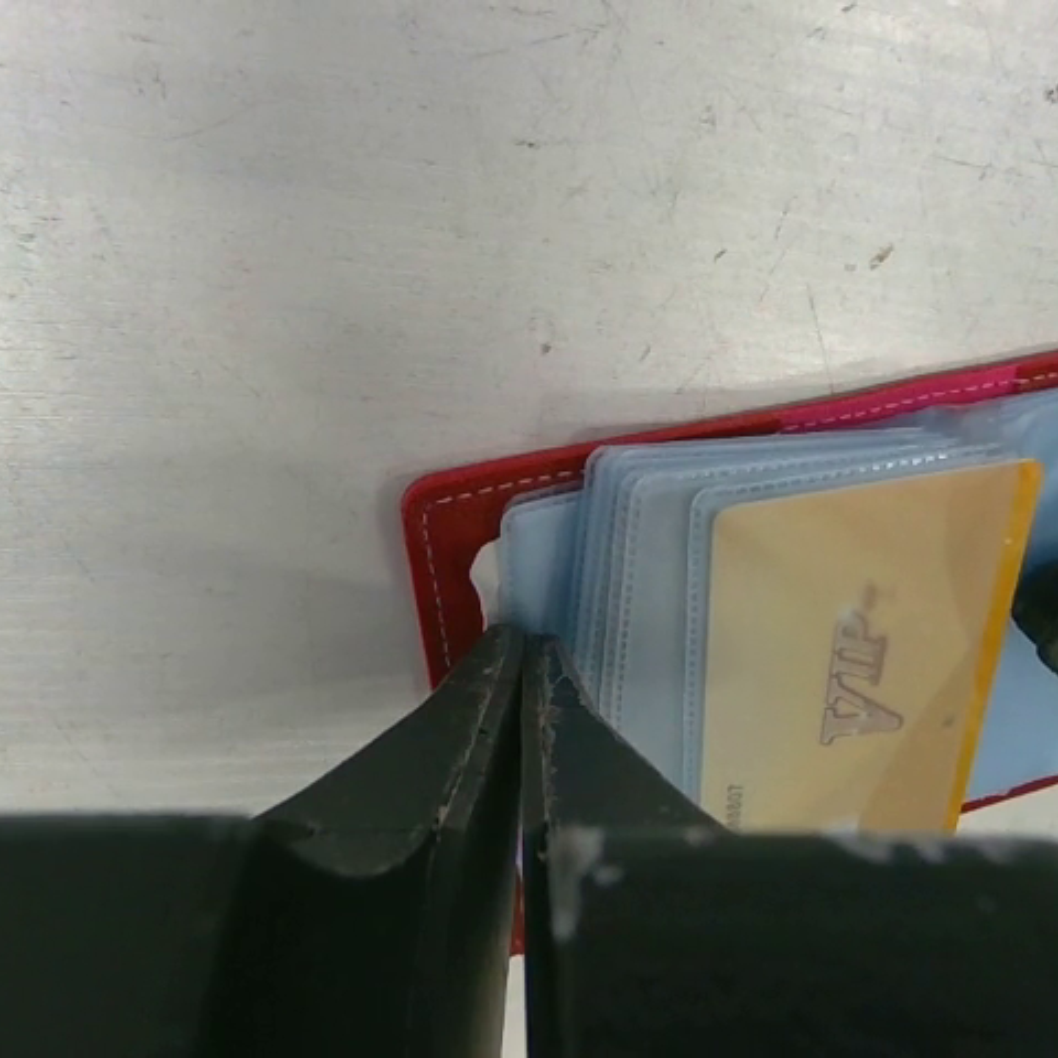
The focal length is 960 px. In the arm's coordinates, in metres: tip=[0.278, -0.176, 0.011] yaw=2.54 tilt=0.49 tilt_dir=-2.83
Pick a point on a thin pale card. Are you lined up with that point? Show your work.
Thin pale card: pixel (867, 571)
Where the gripper would land: (512, 630)
Offset right in the picture ≈ 0.057 m
Offset up in the picture ≈ 0.007 m
Picture right, in the arm's axes = (cos(yaw), sin(yaw)) = (cos(2.54), sin(2.54)) = (-0.824, 0.566)
Picture up, in the arm's axes = (-sin(yaw), cos(yaw)) = (-0.566, -0.824)
Move = offset right × picture right + offset up × picture up = 0.057 × (-0.824, 0.566) + 0.007 × (-0.566, -0.824) = (-0.051, 0.026) m
New position = tip + move = (0.278, -0.176) + (-0.051, 0.026) = (0.227, -0.150) m
Distance to move = √((-0.051)² + 0.026²) = 0.057 m
Lined up (within 0.02 m)? 0.057 ≥ 0.02, so no
